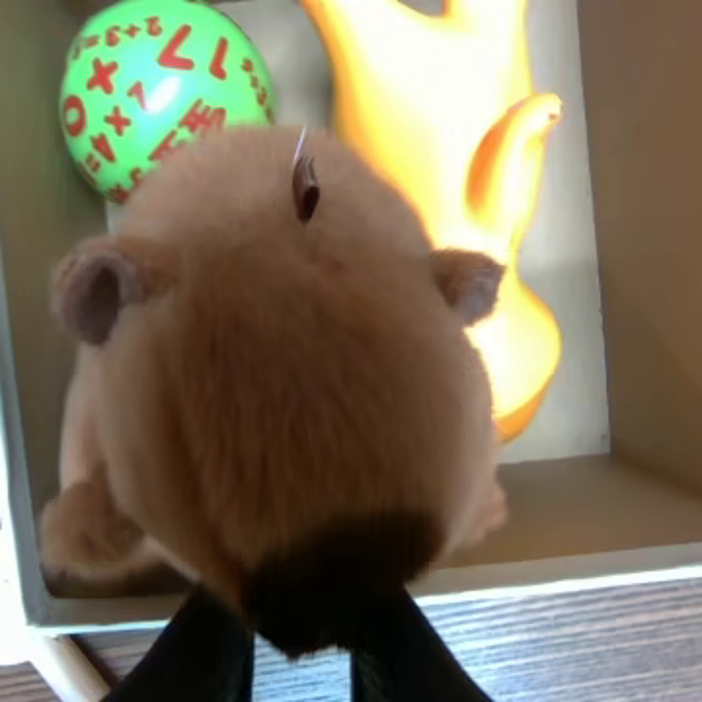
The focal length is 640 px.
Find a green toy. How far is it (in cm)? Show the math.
Pixel: (168, 77)
Edge pixels: (62, 133), (244, 35)
Apparent span = sqrt((244 - 62)^2 + (133 - 35)^2) = 207 px
True span: about 5.9 cm
Depth = focal length * true span / apparent span = 640 * 5.9 / 207 = 18.2 cm
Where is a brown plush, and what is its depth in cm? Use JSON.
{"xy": [279, 439], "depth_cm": 7.7}
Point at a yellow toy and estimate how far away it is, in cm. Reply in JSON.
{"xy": [445, 117], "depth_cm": 17.3}
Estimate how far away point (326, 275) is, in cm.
8.4
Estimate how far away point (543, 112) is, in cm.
15.3
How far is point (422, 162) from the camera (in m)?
0.18
